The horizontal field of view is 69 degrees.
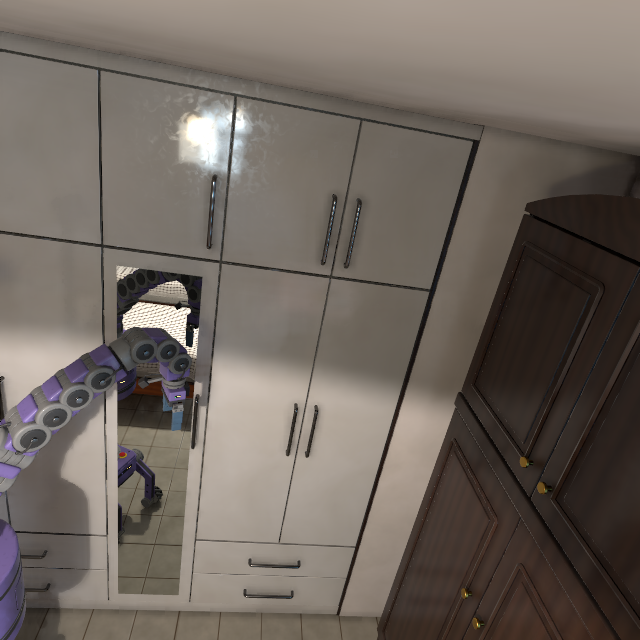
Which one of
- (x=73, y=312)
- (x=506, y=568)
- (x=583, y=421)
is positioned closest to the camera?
(x=583, y=421)

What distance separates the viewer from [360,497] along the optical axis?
6.776ft

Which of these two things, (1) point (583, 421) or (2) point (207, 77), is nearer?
(1) point (583, 421)

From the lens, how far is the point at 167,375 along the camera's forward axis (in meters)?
1.365

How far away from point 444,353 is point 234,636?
5.571ft

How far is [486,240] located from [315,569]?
170.9 cm

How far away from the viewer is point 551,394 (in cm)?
103.9

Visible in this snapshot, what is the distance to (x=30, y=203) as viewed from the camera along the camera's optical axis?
4.657ft

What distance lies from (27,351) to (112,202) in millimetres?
633

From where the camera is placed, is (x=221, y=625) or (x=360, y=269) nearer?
(x=360, y=269)

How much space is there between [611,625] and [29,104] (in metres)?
1.815

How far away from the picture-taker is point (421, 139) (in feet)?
4.734

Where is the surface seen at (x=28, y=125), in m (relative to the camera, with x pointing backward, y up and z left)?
(-1.330, 0.554, 0.830)

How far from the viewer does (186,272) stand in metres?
1.556

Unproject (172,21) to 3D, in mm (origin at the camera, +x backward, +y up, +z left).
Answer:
(-358, 229, 113)

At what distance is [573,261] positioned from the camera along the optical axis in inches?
40.16

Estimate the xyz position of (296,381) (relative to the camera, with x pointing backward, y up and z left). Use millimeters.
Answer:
(-1777, -234, 89)

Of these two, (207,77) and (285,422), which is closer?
(207,77)

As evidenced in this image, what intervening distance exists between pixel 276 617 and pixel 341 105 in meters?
2.351

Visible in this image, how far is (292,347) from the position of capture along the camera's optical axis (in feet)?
5.621

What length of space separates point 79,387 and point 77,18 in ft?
3.006

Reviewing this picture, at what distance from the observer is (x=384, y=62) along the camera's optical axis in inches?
14.13

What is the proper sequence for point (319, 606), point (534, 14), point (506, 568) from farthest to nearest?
point (319, 606) > point (506, 568) > point (534, 14)
